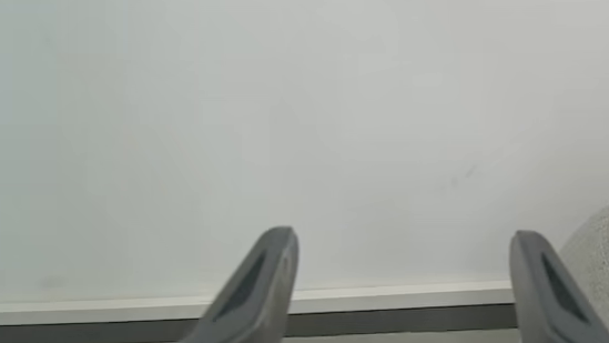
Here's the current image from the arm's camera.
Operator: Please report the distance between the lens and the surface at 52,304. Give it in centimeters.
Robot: around 72.5 cm
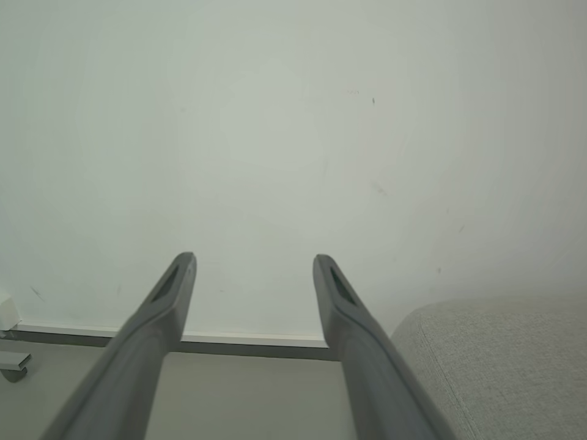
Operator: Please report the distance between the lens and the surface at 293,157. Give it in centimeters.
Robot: around 59.8 cm
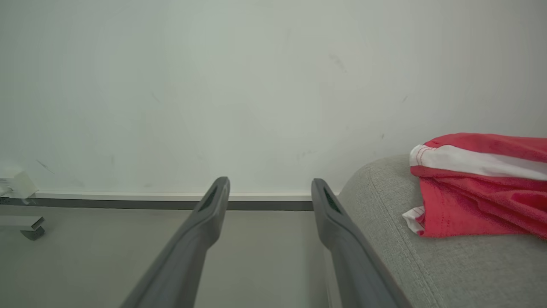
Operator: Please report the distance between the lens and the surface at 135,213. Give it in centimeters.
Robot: around 70.3 cm
